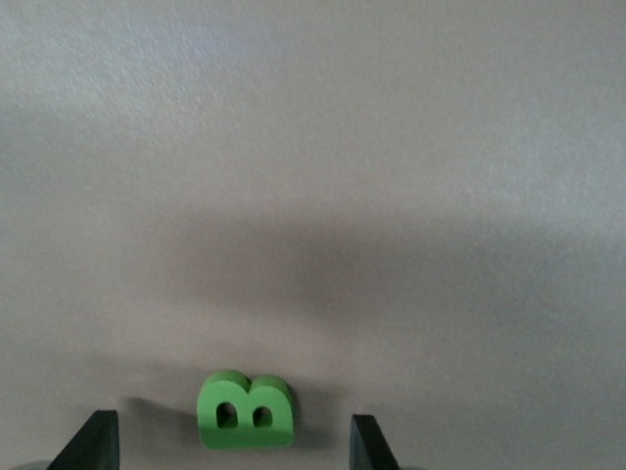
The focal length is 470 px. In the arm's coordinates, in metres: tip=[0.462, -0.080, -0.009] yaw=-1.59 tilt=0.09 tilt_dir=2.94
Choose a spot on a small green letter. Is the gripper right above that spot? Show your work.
Small green letter: at (242, 414)
Spot straight below the gripper: (234, 443)
Offset right in the image ≈ 0.004 m
Offset up in the image ≈ 0.016 m
Image right, in the arm's axes = (cos(yaw), sin(yaw)) = (cos(-1.59), sin(-1.59)) = (-0.019, -1.000)
Image up, in the arm's axes = (-sin(yaw), cos(yaw)) = (1.000, -0.019)
Move = offset right * image right + offset up * image up = 0.004 * (-0.019, -1.000) + 0.016 * (1.000, -0.019) = (0.016, -0.004) m
Target = tip + move = (0.462, -0.080) + (0.016, -0.004) = (0.478, -0.084) m
Length of the move = sqrt(0.016^2 + (-0.004)^2) = 0.016 m
Lined up (within 0.02 m)? 0.016 < 0.02, so yes
